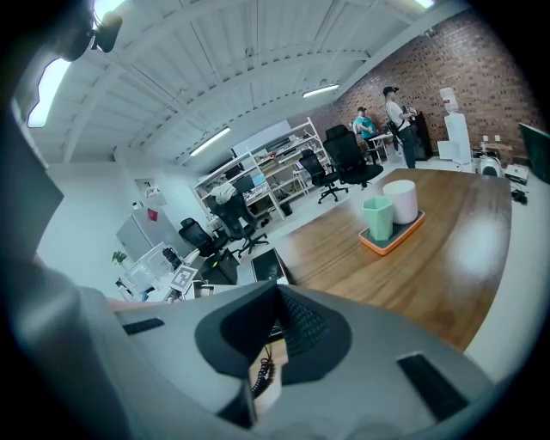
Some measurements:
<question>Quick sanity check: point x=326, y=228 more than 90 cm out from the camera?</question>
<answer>no</answer>
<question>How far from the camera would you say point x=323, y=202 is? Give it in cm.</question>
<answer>roughly 245.1 cm</answer>
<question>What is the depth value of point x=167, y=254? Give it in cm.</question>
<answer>roughly 74.9 cm</answer>
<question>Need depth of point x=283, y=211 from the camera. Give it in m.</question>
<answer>roughly 2.886 m</answer>
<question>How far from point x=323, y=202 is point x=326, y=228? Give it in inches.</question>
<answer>roughly 85.4 in</answer>
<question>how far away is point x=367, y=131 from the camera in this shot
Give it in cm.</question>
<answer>roughly 245.5 cm</answer>
